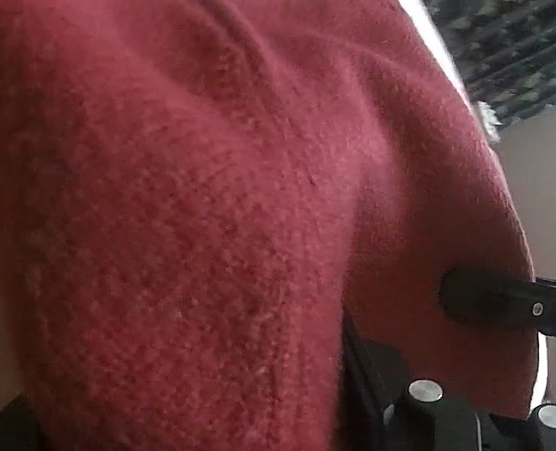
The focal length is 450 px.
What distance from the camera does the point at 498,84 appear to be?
2.263 meters

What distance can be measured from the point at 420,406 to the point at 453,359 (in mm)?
95

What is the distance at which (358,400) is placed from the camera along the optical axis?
7.9cm

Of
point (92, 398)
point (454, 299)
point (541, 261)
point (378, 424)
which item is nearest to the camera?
point (92, 398)

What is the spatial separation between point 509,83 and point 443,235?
2538 mm

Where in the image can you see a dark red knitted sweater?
(207,205)

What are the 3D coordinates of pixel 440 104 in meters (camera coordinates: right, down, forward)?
(0.067, -0.048, 0.169)

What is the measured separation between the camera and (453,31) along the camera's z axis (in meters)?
2.456

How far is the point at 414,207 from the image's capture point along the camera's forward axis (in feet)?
0.516

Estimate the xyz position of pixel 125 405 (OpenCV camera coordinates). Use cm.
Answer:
(-2.0, 2.4, 5.3)

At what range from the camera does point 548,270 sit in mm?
2092

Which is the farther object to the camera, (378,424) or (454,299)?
(454,299)

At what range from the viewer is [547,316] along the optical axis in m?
0.152

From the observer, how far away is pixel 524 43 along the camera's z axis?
214.6 centimetres

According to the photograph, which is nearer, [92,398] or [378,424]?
[92,398]

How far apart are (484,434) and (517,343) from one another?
10.9 centimetres

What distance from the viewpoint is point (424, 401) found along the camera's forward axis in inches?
2.91

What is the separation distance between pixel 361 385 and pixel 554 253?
2.472 metres
